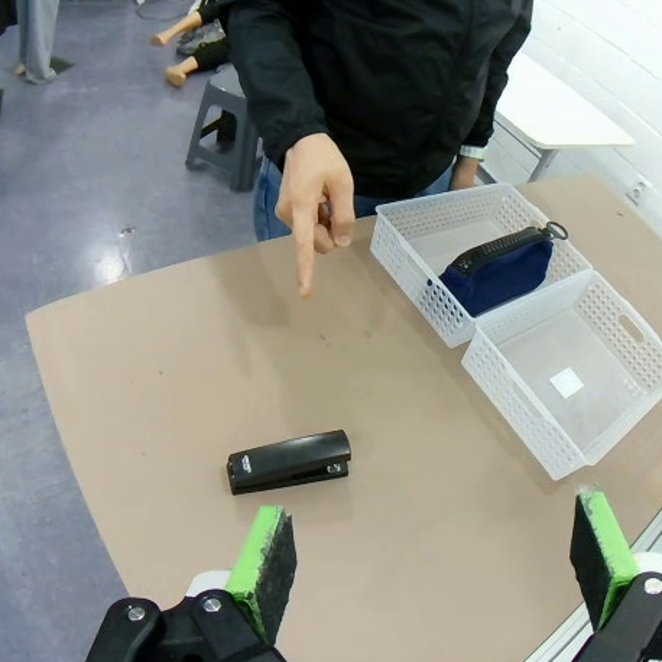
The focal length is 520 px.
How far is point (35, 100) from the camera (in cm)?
194.2
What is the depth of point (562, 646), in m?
0.54
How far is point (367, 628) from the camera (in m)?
0.44
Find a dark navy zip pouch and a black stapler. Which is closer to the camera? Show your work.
Dark navy zip pouch: at (500, 269), depth ≈ 70.1 cm
Black stapler: at (286, 458), depth ≈ 46.5 cm
Comparison: 46.5 < 70.1
Closer: black stapler
